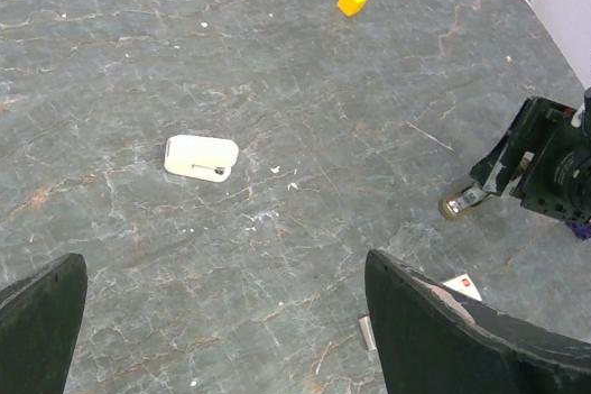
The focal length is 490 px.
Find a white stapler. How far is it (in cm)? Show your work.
Position in the image: (200, 156)
Edge pixels: (165, 152), (234, 162)
Size in pixels = √((234 - 165)² + (162 - 152)²) = 70 px
True size ≈ 6.4 cm
Distance from the camera = focal length · true size / size in pixels = 490 · 6.4 / 70 = 44.8 cm
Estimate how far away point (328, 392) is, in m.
0.411
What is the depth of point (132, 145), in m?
0.464
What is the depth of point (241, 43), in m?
0.574
